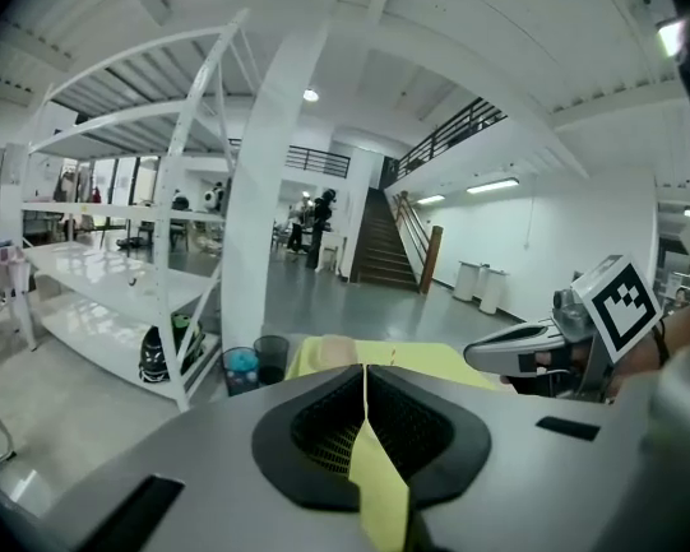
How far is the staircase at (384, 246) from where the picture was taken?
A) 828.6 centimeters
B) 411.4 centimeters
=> B
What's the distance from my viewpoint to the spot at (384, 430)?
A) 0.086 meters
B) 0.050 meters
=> A
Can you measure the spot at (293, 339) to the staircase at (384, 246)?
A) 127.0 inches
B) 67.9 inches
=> A
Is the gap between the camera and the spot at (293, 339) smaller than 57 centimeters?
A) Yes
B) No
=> B
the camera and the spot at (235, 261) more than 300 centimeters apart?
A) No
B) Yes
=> A
